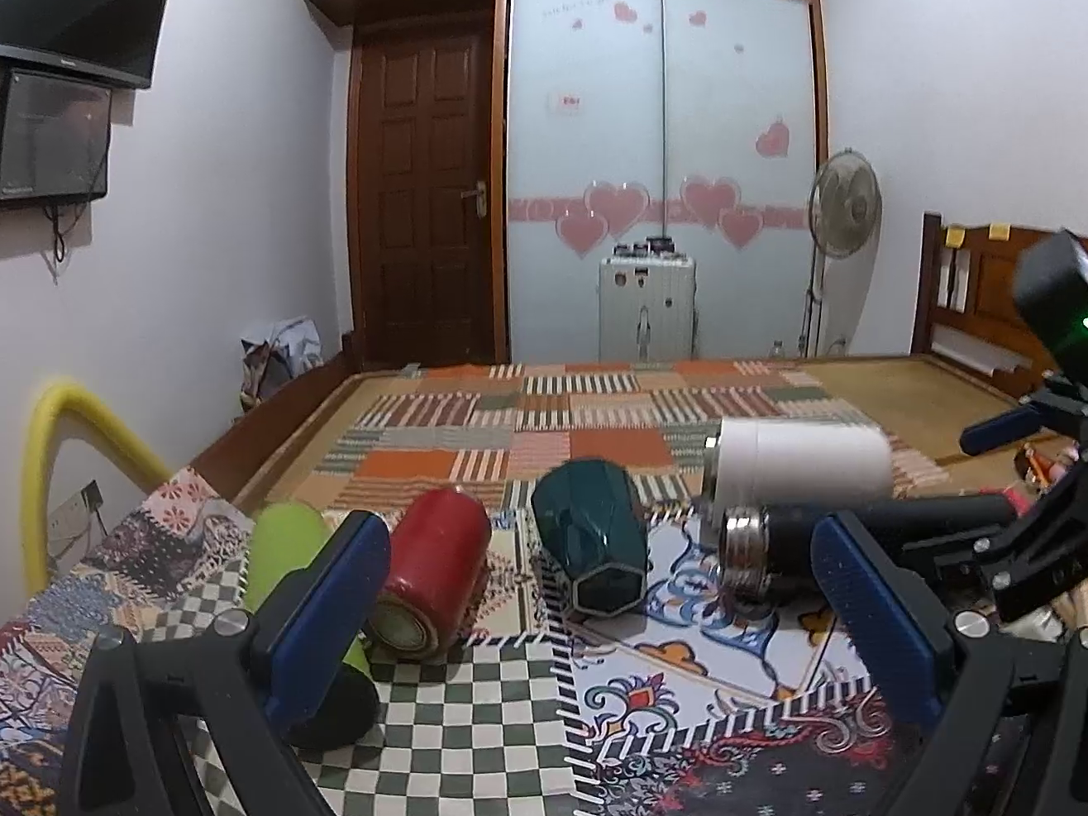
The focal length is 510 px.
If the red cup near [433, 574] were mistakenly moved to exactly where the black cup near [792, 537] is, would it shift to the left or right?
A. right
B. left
A.
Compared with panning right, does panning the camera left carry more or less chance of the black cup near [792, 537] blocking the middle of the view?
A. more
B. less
B.
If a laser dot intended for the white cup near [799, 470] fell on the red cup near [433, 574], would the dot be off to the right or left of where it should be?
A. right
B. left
B.
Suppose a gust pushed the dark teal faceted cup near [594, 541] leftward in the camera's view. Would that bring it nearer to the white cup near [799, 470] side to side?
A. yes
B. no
B.
